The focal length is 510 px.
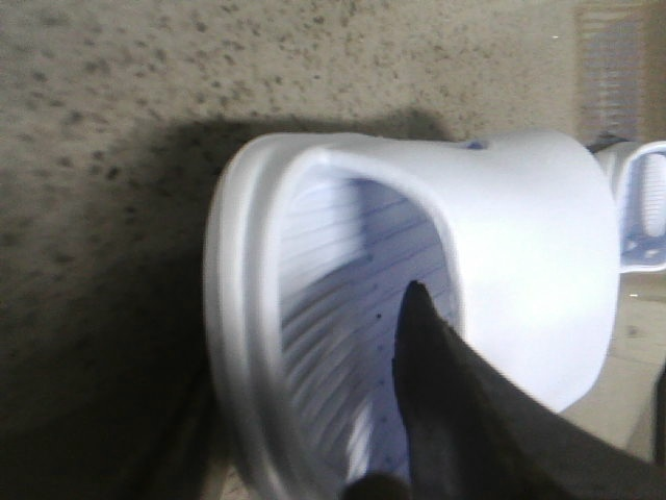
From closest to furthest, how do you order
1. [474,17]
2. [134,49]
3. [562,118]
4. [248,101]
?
[134,49] → [248,101] → [474,17] → [562,118]

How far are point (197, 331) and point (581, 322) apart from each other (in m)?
0.12

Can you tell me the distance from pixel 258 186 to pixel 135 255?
2.9cm

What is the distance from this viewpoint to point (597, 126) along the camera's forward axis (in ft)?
1.31

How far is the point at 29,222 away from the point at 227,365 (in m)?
0.04

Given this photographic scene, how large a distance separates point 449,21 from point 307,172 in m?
0.13

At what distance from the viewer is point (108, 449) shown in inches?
2.76

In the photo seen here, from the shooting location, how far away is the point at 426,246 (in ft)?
0.50

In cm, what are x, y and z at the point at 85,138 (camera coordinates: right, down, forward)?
(-4.8, -1.7, 9.9)

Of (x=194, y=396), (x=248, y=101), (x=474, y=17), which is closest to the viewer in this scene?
(x=194, y=396)

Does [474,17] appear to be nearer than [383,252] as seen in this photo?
No

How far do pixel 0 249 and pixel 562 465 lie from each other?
93 mm

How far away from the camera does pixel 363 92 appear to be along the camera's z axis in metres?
0.17

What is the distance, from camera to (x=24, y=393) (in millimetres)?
91

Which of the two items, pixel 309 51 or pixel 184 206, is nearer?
pixel 184 206

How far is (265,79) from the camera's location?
0.441ft

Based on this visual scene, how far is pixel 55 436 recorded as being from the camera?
73 mm

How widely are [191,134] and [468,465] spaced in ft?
0.29

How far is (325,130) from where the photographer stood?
0.15 metres

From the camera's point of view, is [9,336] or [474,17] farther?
[474,17]

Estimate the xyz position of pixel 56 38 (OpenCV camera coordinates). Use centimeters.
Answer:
(-5.1, -3.5, 9.5)

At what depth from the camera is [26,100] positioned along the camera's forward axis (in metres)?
0.09

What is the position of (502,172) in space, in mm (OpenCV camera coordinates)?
(52, -17, 159)
